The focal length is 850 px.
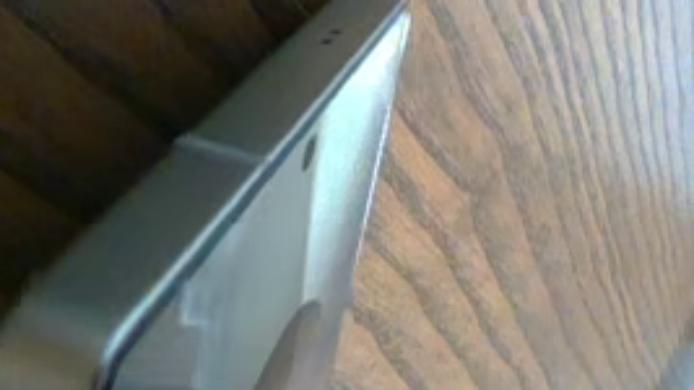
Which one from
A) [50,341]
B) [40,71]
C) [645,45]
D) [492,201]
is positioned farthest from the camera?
[645,45]

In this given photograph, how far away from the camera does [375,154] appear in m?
0.123

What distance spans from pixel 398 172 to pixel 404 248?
2.0 centimetres

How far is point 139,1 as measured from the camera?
8.5cm

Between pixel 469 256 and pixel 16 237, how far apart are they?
0.122 meters

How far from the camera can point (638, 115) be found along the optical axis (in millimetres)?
239

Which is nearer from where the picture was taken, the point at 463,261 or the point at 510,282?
the point at 463,261

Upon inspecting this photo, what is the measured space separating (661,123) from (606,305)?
0.080 m

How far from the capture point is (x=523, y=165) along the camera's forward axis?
19.1 cm

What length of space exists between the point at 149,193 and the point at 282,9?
3.8 cm

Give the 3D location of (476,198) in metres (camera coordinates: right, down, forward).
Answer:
(0.025, 0.001, 0.180)

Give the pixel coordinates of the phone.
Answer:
[240,245]

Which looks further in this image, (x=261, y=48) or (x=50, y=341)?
(x=261, y=48)

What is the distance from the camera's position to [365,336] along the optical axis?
0.551ft

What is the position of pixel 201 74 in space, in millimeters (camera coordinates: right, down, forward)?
(-17, -14, 98)

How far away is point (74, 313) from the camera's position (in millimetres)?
59

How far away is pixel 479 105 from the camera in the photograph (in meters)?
0.160

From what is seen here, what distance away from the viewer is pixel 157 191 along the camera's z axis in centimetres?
7.6
